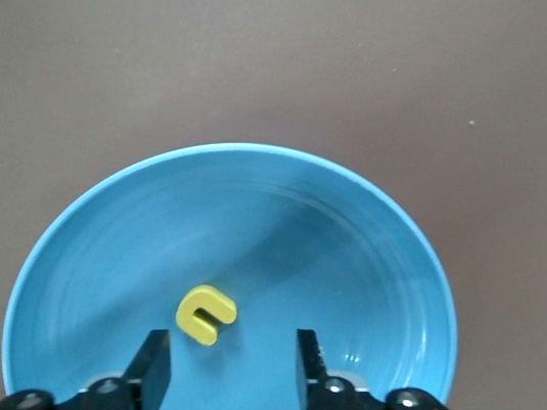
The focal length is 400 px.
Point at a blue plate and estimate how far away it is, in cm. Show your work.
Position in the image: (277, 226)
Edges: (12, 291), (449, 291)
Size in the image = 449 - 12 = 437 px
Physical size: about 18.3 cm
Depth = focal length * physical size / size in the image = 400 * 18.3 / 437 = 16.8 cm
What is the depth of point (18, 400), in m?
0.10
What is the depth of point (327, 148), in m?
0.18
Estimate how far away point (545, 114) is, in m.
0.19
